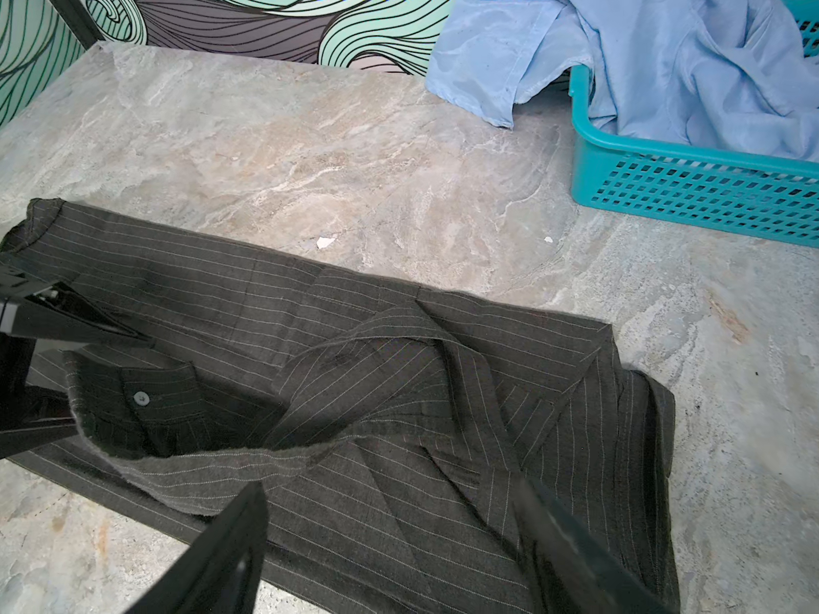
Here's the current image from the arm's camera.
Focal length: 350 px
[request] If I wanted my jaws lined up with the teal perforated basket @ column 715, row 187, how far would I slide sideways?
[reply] right by 302 mm
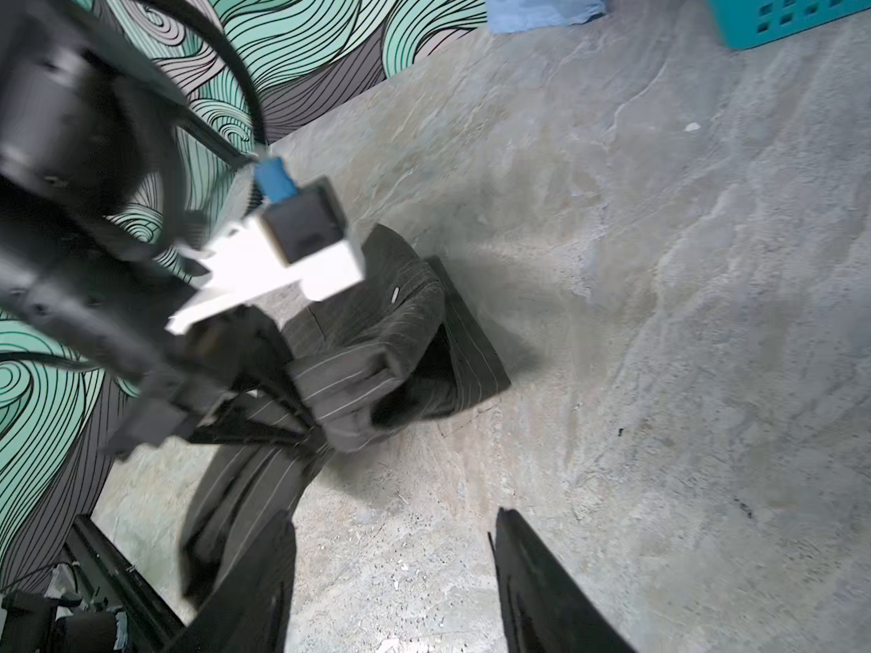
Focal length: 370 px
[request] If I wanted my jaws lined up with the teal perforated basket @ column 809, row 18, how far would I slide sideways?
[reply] right by 272 mm
